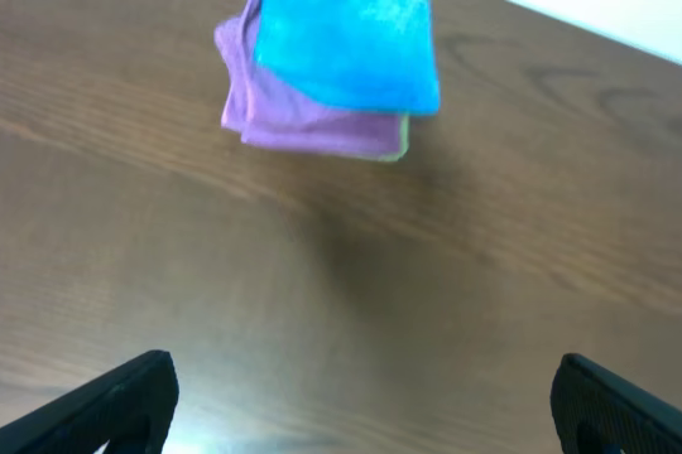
Figure out the three-component gripper-frame offset to the pink-purple cloth at pixel (283, 121).
=> left by 0.063 m; up by 0.003 m; forward by 0.270 m
